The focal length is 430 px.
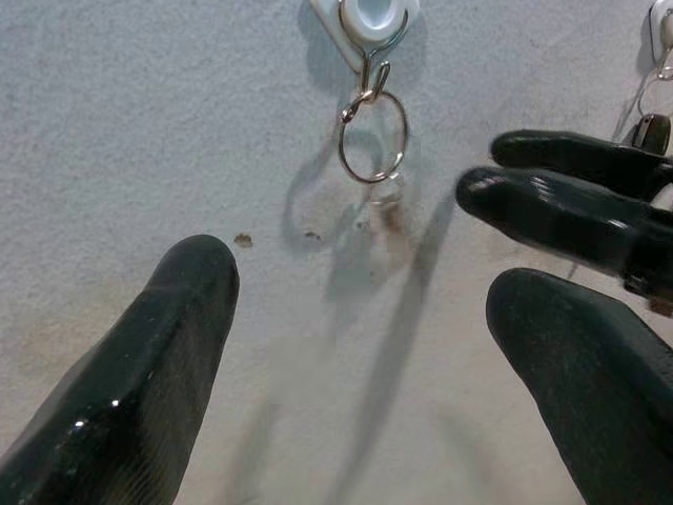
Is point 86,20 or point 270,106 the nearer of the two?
point 86,20

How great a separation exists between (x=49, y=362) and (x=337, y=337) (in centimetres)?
14.3

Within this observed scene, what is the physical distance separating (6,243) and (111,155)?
49mm

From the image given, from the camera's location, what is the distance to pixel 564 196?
0.135 metres

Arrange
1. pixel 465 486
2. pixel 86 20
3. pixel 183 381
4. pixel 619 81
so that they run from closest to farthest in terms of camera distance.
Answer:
1. pixel 183 381
2. pixel 86 20
3. pixel 619 81
4. pixel 465 486

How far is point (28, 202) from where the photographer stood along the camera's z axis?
151 millimetres

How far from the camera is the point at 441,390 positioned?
33.2 centimetres

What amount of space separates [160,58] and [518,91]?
18.7 cm

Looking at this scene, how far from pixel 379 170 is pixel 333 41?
0.215 feet

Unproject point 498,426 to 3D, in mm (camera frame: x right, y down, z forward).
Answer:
(150, 169, 401)

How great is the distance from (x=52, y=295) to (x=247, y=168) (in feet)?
0.303

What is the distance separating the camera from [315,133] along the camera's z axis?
0.192 m

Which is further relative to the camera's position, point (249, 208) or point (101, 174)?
point (249, 208)

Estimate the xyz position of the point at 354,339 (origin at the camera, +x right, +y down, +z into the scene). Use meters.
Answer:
(0.009, 0.056, 0.263)

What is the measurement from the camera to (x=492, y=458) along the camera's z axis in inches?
16.68

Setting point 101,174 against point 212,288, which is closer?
point 212,288

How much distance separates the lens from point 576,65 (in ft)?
0.823

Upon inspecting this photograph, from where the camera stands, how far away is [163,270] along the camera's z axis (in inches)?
3.30

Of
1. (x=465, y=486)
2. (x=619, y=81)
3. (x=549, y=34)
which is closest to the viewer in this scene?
(x=549, y=34)

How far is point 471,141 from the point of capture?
0.238 meters

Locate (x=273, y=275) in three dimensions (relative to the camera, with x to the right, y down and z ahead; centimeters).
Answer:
(-3.3, 1.3, 21.4)

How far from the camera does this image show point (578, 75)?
0.255 metres

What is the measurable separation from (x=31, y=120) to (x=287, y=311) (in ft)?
0.452
